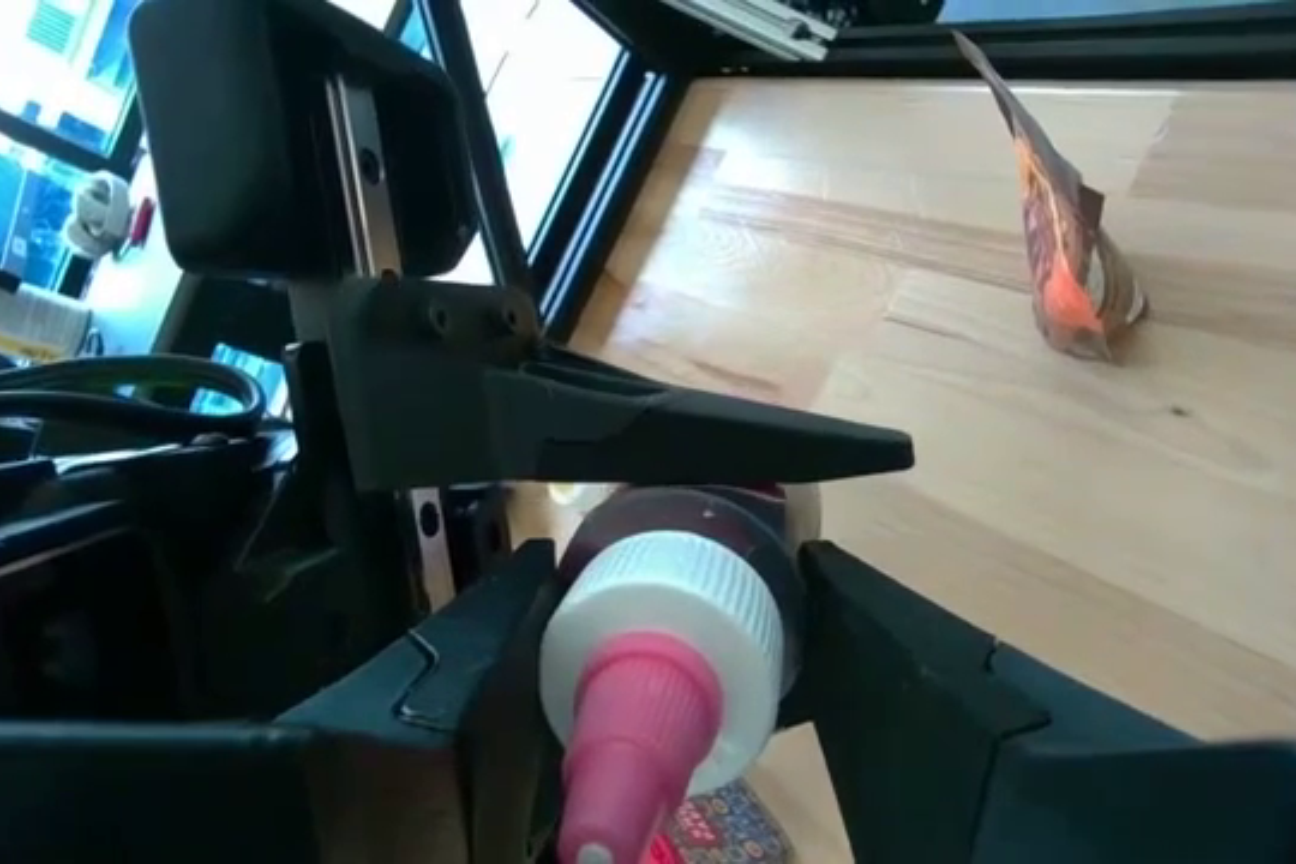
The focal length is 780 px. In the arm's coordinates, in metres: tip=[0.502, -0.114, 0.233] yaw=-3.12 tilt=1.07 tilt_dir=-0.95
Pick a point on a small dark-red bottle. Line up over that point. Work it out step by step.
Small dark-red bottle: pixel (670, 534)
Going straight down, the gripper lands at: (671, 574)
Error right in the picture ≈ 0.013 m
Error up in the picture ≈ -0.001 m
Picture right, in the arm's axes = (cos(yaw), sin(yaw)) = (cos(-3.12), sin(-3.12)) = (-1.000, -0.022)
Picture up, in the arm's axes = (-sin(yaw), cos(yaw)) = (0.022, -1.000)
Move = error right · picture right + error up · picture up = 0.013 · (-1.000, -0.022) + (-0.001) · (0.022, -1.000) = (-0.013, 0.001) m
New position = tip + move = (0.502, -0.114) + (-0.013, 0.001) = (0.489, -0.113) m
Distance to move = √((-0.013)² + 0.001²) = 0.013 m
Lined up to begin with (within 0.02 m)? 0.013 < 0.02, so yes
